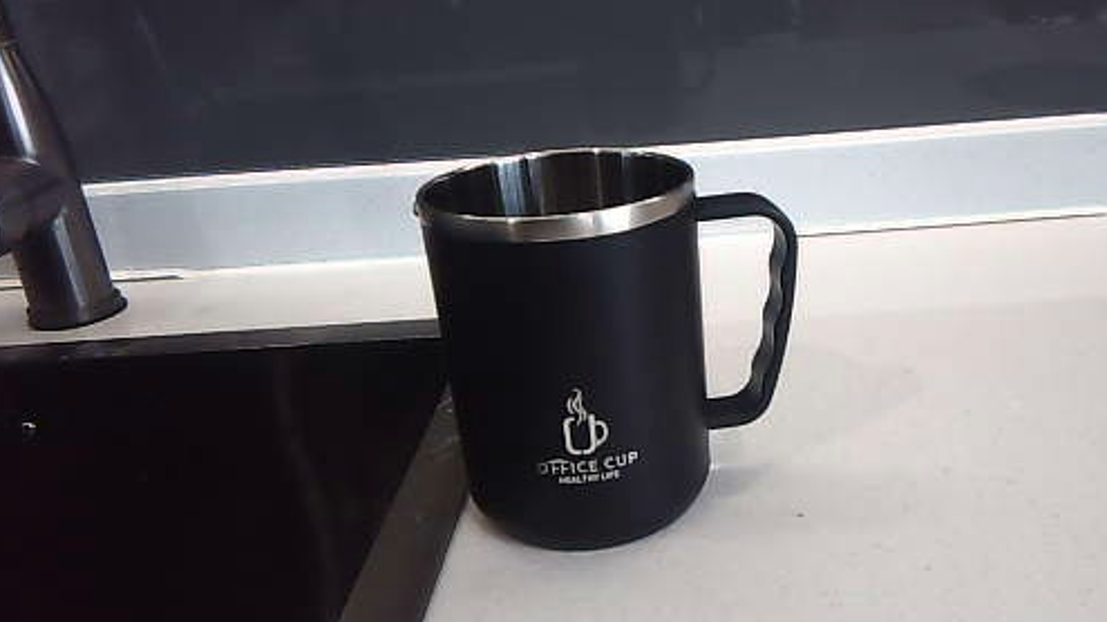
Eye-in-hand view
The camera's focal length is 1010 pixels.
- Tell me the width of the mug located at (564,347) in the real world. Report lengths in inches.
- 4.6 inches
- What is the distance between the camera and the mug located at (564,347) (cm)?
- 28.9 centimetres
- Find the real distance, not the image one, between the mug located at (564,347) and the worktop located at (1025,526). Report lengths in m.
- 0.155 metres
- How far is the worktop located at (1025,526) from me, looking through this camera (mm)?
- 320 millimetres
